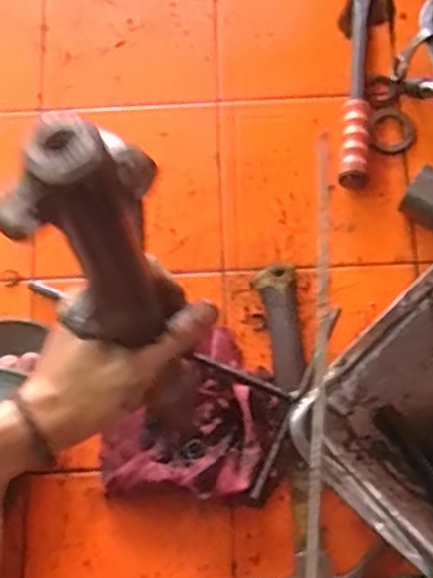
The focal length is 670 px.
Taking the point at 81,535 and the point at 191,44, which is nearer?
the point at 81,535

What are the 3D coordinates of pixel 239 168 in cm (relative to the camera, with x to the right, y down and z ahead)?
(2.6, -13.1, 74.8)

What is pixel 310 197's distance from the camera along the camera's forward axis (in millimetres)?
734

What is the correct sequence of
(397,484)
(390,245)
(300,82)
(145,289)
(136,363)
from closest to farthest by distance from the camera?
(145,289) < (136,363) < (397,484) < (390,245) < (300,82)

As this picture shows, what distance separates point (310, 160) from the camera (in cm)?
73.8

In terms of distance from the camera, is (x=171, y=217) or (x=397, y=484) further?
(x=171, y=217)

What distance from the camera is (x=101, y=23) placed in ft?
2.71

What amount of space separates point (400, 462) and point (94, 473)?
29.5 cm

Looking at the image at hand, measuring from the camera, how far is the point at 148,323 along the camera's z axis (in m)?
0.39

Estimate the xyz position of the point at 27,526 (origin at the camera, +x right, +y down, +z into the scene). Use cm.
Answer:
(-18.2, 22.9, 63.8)

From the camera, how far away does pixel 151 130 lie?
2.529ft

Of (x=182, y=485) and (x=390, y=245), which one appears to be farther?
(x=390, y=245)

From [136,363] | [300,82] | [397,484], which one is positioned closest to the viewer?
[136,363]

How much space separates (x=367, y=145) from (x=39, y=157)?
50.9 cm

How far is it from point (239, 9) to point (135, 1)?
12.7 centimetres

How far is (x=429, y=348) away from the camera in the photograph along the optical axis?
635 mm

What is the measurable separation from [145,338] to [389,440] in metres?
0.32

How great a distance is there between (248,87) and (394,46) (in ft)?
0.56

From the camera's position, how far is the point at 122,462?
0.65 meters

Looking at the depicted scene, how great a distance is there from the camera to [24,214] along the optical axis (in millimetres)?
283

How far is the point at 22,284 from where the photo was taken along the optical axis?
0.72 meters

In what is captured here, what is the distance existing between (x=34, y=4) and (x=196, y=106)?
0.786 feet

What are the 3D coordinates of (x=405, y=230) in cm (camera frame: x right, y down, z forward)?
(20.1, -6.2, 71.1)
